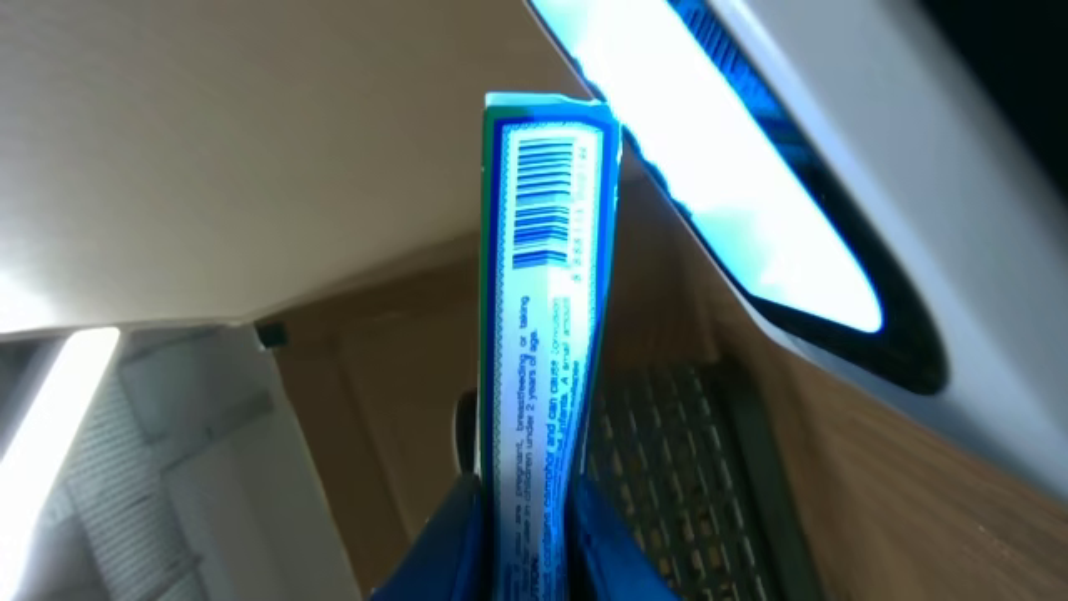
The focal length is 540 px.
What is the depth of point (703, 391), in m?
0.501
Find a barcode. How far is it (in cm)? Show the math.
Location: (543, 166)
Endpoints: (540, 265), (545, 137)
Size in pixels = sqrt((545 - 540)^2 + (265 - 137)^2) = 128 px
Real size ≈ 1.7 cm
Depth = focal length * real size / size in pixels = 540 * 1.7 / 128 = 7.2 cm
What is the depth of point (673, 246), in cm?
83.2
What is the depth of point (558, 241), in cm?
7.4
